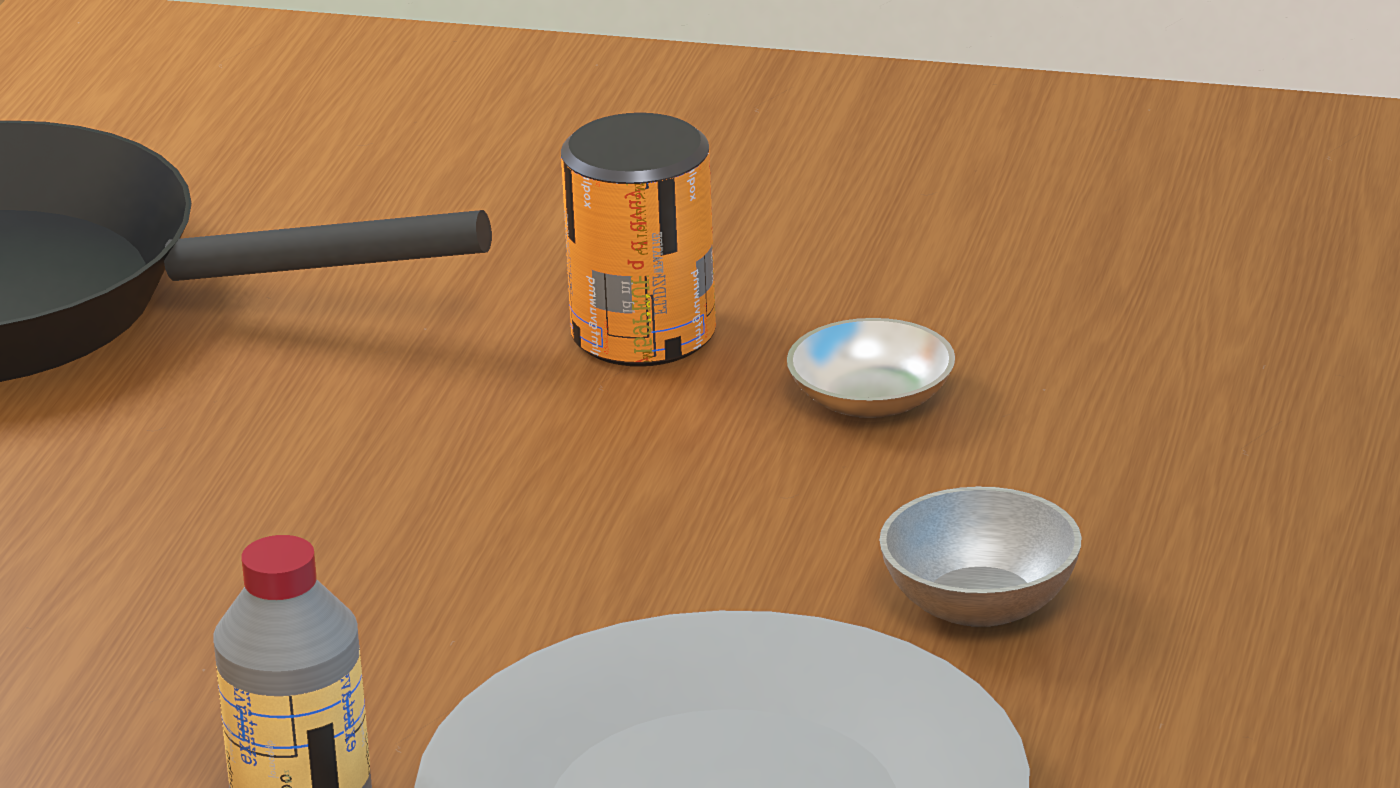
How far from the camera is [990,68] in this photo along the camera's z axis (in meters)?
2.37

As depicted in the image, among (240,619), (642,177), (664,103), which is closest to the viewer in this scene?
(240,619)

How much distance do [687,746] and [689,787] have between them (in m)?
0.03

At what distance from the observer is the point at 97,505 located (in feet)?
6.50

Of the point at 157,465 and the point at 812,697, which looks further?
the point at 157,465

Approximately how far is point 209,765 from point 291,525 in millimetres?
198

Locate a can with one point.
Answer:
(639, 238)

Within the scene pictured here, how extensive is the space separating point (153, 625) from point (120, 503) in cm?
11.3

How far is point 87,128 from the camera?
7.340 ft

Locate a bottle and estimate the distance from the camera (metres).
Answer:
(290,676), 1.694 metres

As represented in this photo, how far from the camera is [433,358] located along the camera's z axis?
2094 millimetres

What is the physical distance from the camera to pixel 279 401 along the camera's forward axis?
206.1 cm

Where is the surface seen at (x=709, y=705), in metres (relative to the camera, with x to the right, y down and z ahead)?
(0.004, 0.136, 1.805)

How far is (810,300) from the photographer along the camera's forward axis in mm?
2134

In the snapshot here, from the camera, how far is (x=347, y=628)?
171.1 centimetres

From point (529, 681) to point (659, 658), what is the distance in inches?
2.38

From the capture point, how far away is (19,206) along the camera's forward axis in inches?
88.40

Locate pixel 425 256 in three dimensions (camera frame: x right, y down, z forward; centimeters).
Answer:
(-13.8, -6.9, 207.9)
